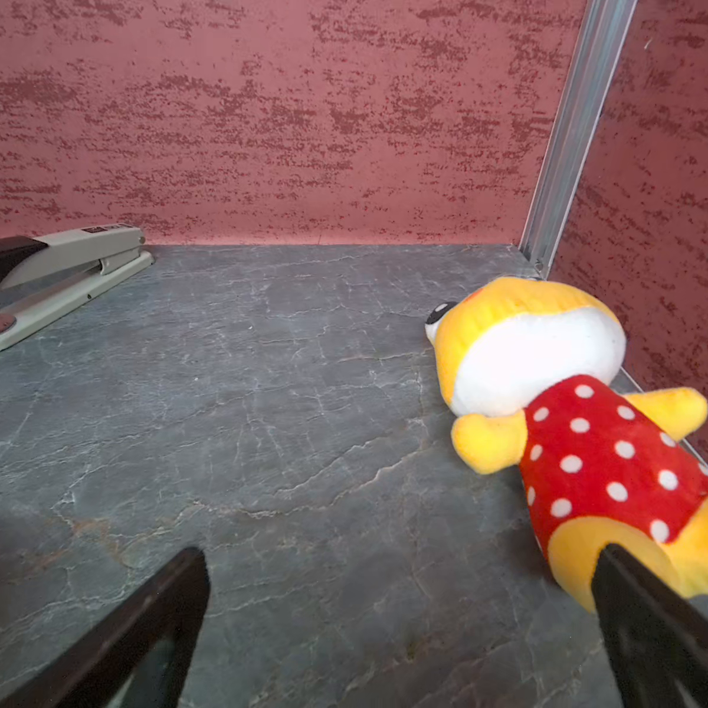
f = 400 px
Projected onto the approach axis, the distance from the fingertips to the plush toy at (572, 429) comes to 9 centimeters.
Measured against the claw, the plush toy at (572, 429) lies right.
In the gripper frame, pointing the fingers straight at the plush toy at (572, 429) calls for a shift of 8 centimeters right and 3 centimeters down.
